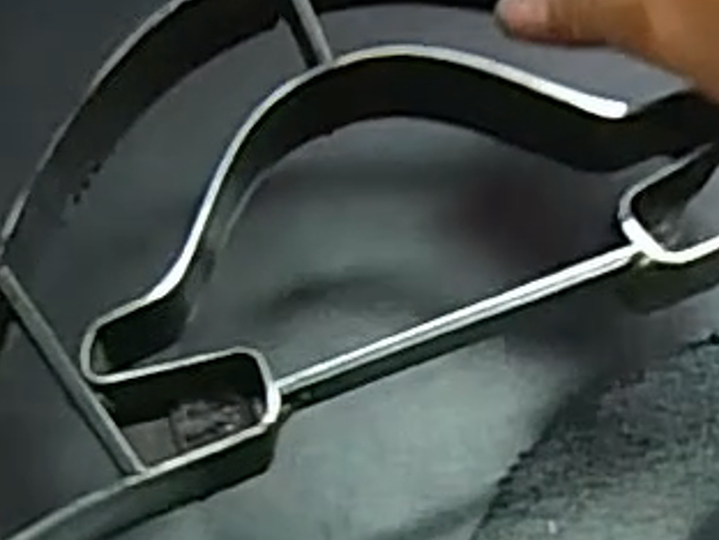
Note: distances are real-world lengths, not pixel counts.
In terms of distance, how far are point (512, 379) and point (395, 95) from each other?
0.353 feet

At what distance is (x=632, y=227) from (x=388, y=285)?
0.133 meters

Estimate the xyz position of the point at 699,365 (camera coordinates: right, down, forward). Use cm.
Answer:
(10.3, 2.9, 41.5)

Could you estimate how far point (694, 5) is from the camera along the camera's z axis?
0.308 metres

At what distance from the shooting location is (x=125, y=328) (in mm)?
335

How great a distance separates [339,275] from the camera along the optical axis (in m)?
0.435

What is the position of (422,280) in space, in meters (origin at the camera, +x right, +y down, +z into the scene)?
(0.021, 0.004, 0.446)

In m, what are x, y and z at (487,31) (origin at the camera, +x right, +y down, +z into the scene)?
(0.033, -0.062, 0.361)

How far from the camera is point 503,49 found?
359 mm

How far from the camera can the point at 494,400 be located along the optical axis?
1.352 feet

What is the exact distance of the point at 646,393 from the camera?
0.411 metres

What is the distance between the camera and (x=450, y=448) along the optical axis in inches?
15.95

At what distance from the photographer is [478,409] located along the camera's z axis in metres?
0.411

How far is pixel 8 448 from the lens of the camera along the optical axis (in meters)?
0.391
